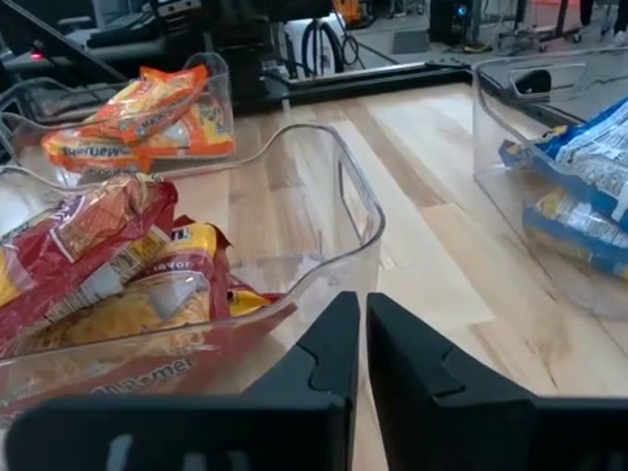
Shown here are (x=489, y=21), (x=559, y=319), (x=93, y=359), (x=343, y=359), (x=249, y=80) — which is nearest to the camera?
(x=343, y=359)

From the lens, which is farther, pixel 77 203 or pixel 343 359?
pixel 77 203

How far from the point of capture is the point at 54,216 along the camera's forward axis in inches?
7.36

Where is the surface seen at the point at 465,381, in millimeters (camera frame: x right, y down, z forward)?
(22, 22, 63)

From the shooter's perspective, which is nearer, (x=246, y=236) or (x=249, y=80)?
(x=246, y=236)

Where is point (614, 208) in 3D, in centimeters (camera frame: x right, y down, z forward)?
(19.3, -1.7, 26.9)

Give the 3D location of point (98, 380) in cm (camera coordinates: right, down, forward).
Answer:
(-9.3, 6.2, 18.5)

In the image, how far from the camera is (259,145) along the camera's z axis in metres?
0.56

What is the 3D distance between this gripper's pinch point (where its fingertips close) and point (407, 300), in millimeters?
191

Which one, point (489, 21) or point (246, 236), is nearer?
point (246, 236)

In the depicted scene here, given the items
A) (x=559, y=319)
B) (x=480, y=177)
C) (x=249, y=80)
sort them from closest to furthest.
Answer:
(x=559, y=319) → (x=480, y=177) → (x=249, y=80)

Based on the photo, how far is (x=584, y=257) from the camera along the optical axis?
0.950 ft

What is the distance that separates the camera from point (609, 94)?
43.0cm

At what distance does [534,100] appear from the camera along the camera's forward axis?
56.6 cm

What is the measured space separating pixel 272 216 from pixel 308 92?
1.164 feet

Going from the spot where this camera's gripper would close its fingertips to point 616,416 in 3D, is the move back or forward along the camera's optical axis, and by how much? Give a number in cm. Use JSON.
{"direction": "back", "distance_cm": 7.4}

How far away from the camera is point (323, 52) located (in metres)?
1.38

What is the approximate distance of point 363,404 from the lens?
0.23 m

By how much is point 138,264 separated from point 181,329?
1.39 inches

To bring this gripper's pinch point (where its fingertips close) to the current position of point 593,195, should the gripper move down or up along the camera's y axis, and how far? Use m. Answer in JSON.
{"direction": "up", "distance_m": 0.046}

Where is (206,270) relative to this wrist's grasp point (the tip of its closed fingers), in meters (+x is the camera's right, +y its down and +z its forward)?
(-0.069, -0.001, 0.115)

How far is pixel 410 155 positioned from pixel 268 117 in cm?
26.1

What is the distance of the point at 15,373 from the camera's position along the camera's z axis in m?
0.17

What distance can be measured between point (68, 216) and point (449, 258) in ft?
0.83

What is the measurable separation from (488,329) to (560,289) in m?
0.07

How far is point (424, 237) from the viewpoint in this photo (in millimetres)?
352

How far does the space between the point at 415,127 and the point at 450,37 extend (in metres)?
4.79
